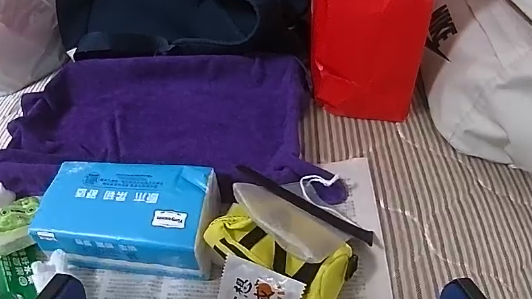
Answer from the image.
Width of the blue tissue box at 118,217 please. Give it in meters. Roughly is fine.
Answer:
About 0.09 m across.
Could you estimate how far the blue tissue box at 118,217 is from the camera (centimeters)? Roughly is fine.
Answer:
32 cm, roughly.
